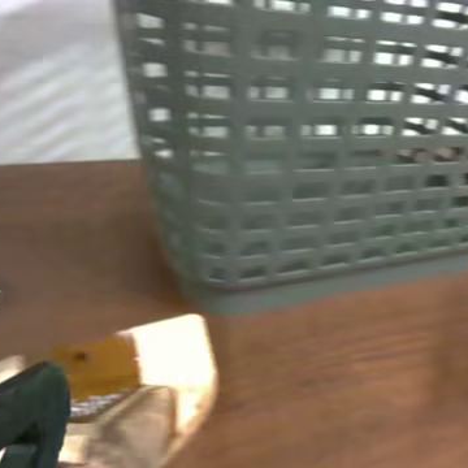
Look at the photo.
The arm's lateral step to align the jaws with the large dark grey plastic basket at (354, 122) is 0.037 meters to the right.
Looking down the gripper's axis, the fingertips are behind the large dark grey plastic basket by 0.193 meters.
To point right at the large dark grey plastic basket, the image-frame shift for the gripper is up.
